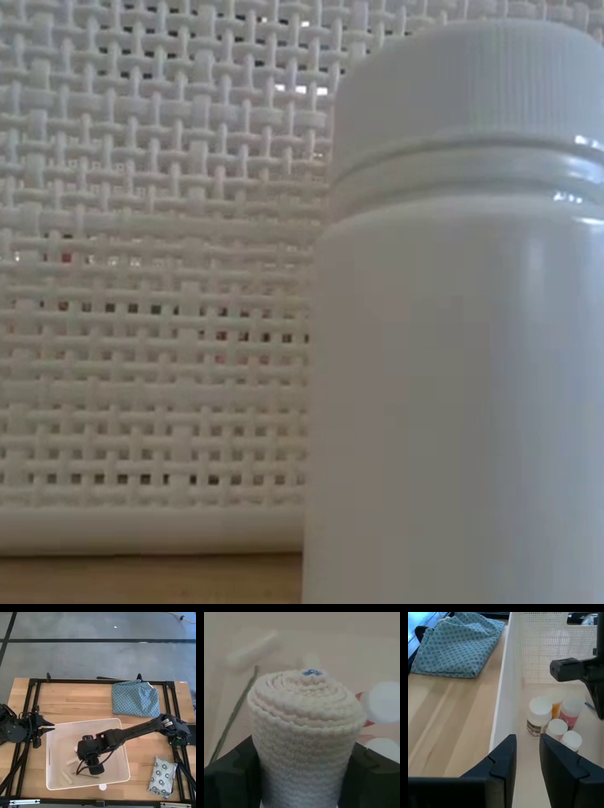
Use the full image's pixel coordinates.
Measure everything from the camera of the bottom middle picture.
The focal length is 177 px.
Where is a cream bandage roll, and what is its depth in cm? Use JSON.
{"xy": [305, 721], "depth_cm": 5.9}
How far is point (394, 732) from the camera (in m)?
0.216
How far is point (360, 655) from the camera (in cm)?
23.9
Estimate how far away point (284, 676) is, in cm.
7.5
